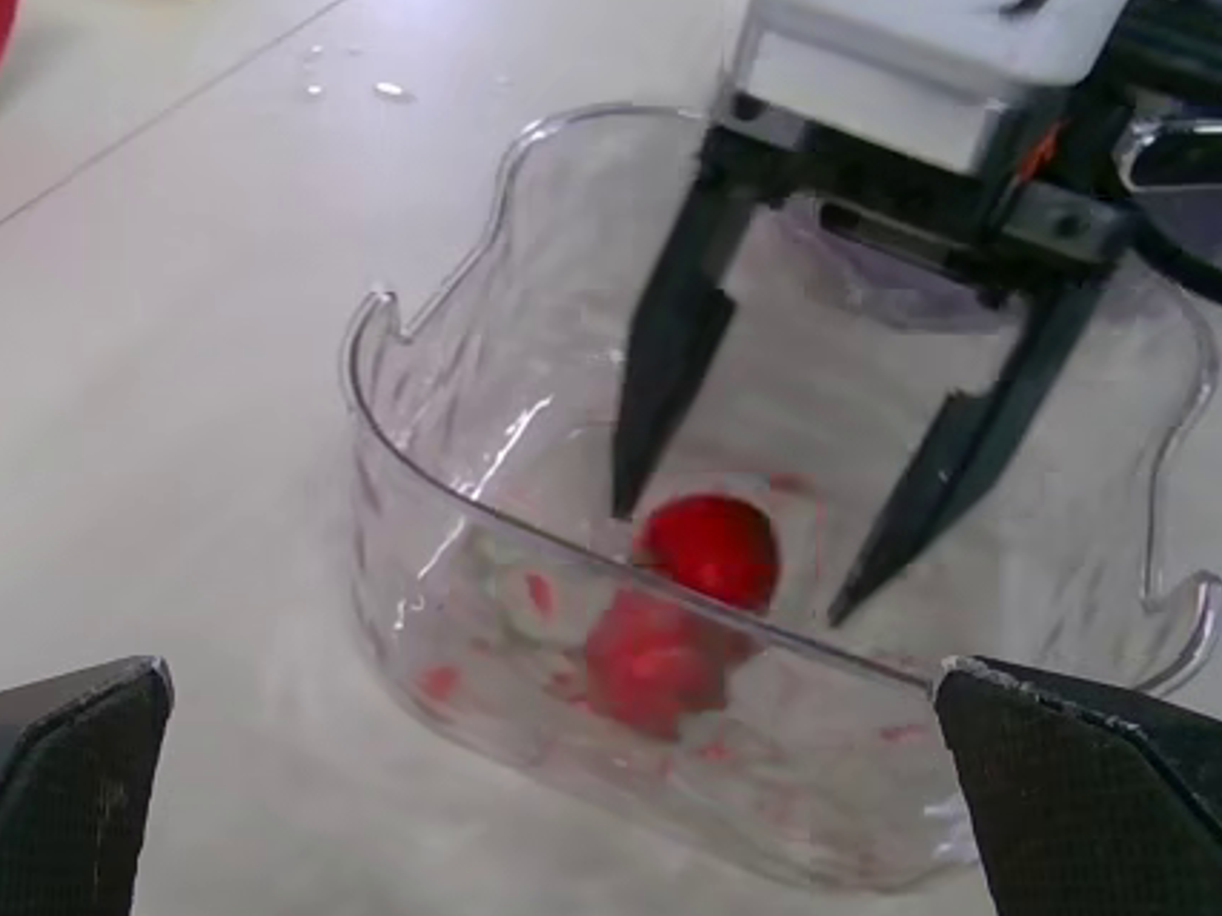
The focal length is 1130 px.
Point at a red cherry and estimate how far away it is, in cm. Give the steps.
Pixel: (714, 545)
Endpoints: (650, 517), (780, 571)
Size in pixels = √((780 - 650)² + (571 - 517)²) = 141 px
Actual size ≈ 3.2 cm
Depth = focal length · actual size / size in pixels = 1130 · 3.2 / 141 = 25.6 cm
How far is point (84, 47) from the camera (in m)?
0.411
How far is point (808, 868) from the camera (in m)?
0.223
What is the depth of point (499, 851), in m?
0.221
